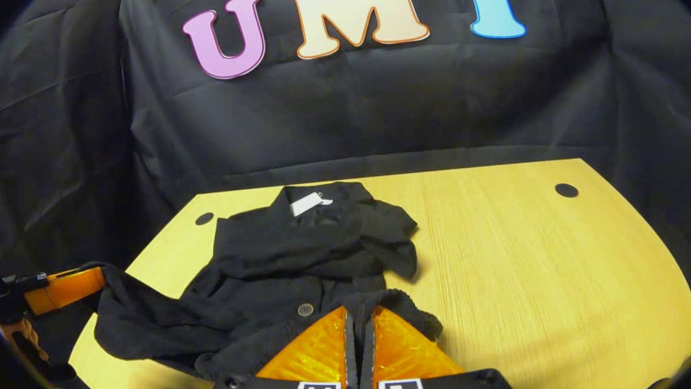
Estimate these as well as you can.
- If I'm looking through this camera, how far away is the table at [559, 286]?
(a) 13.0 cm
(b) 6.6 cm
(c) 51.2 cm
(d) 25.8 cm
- d
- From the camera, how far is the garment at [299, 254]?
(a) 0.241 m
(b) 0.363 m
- b
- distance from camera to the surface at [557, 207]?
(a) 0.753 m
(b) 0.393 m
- b
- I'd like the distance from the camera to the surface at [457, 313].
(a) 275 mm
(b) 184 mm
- a
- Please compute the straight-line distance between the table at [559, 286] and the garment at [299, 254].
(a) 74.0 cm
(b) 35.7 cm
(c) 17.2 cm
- b
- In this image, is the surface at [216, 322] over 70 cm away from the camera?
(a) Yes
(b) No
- b
